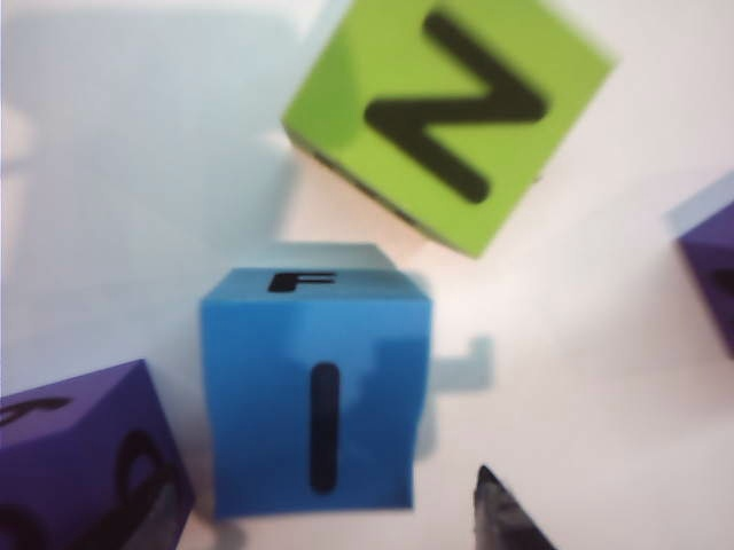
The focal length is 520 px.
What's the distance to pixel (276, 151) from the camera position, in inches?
6.0in

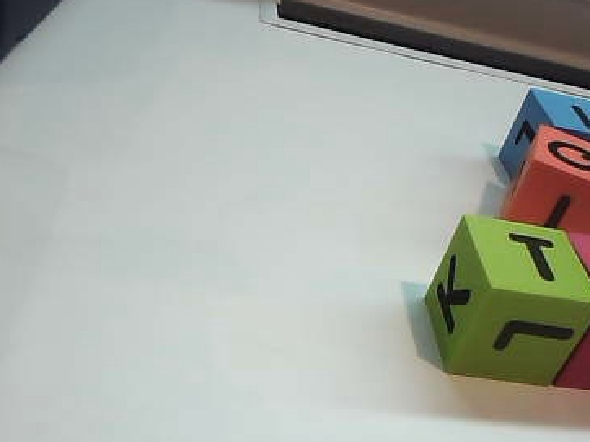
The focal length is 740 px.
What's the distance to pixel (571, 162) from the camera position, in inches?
15.7in

